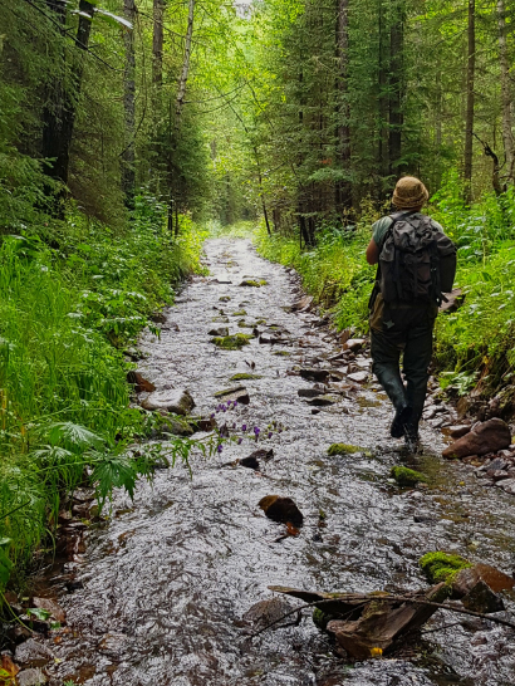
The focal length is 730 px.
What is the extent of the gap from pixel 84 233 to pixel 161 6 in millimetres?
11251

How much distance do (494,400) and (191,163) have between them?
58.2 ft

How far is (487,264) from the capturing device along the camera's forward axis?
1021 centimetres

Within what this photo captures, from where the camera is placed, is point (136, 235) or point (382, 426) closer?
point (382, 426)

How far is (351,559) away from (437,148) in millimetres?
15965

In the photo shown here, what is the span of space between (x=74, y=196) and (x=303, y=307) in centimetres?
602

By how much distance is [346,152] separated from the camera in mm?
17879

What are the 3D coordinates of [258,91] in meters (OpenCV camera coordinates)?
(0.04, -9.97, 27.82)

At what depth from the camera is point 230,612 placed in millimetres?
4237

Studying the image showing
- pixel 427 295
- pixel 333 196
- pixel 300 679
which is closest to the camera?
pixel 300 679

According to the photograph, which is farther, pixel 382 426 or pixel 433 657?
pixel 382 426

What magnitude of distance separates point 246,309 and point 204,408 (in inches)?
327

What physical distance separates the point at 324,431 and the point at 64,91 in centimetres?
681

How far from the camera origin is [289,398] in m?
8.67

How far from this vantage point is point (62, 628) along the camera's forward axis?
4038mm

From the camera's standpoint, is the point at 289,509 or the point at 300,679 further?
the point at 289,509

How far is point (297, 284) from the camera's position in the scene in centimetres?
2174

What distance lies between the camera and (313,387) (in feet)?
29.8

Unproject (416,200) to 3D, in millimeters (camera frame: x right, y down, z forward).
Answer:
(1641, -1492, 7377)

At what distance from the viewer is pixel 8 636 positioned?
3854 millimetres

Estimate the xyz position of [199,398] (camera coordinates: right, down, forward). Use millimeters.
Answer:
(-647, 584, 8341)

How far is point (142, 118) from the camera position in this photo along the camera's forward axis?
19210 millimetres

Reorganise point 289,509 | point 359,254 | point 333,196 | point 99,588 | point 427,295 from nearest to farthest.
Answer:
1. point 99,588
2. point 289,509
3. point 427,295
4. point 359,254
5. point 333,196
